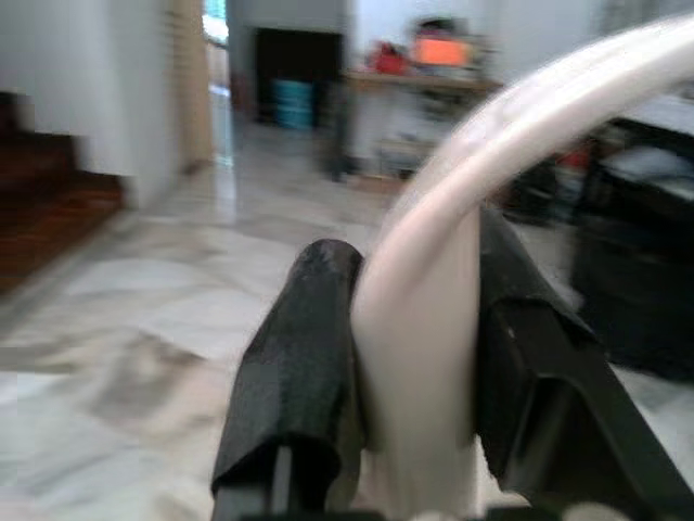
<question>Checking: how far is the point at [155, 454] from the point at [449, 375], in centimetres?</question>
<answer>103.7 cm.</answer>
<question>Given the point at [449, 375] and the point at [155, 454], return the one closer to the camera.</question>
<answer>The point at [449, 375].</answer>
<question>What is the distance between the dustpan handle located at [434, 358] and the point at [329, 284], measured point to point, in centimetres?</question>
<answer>2.0 cm.</answer>
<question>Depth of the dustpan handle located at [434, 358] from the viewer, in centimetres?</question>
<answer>6.3 cm.</answer>
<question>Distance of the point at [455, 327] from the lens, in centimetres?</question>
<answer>6.2 cm.</answer>
